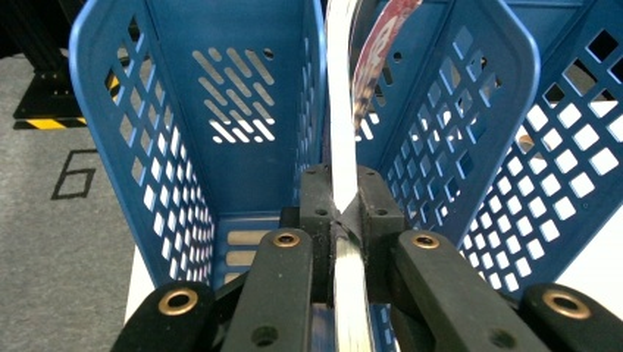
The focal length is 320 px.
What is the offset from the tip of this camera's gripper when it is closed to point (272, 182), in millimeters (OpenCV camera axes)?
(-48, -1, 202)

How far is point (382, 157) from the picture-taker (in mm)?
284

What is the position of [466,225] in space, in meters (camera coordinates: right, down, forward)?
(0.082, 0.026, 0.168)

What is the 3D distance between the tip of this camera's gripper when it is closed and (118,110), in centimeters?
9.7

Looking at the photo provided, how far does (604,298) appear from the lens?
13.87 inches

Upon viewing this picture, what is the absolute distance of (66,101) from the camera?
1.218m

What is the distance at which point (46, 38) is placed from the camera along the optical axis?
1.126m

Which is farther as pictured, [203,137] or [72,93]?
[72,93]

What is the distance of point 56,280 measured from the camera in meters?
0.883

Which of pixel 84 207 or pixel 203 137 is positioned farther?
pixel 84 207

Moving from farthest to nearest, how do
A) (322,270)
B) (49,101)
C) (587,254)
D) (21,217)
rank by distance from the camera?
(49,101) → (21,217) → (587,254) → (322,270)

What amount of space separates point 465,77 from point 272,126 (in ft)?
0.455

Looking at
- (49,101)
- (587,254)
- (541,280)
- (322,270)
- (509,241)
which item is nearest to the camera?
(322,270)

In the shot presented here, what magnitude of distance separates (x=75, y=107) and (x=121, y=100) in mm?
1370

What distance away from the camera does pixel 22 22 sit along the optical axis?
1.046 meters

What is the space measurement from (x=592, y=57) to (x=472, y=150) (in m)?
0.098

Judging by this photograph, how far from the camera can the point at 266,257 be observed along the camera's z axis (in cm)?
6.7

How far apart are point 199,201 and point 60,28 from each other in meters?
1.377

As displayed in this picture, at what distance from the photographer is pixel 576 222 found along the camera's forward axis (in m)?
0.194

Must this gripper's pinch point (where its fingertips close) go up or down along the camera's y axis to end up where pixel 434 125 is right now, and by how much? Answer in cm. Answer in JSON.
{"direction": "up", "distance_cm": 4.0}

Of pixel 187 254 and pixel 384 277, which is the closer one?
pixel 384 277

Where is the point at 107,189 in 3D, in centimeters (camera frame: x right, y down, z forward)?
(-67.8, 4.5, 105.5)

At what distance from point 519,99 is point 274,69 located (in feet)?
0.453

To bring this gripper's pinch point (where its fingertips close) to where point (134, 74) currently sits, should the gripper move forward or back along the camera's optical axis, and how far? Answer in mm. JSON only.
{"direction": "forward", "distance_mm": 34}

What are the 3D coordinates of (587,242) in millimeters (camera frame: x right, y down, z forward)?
(164, 40, 189)

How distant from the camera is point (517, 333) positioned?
0.049m

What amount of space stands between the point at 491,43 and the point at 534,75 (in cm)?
3.2
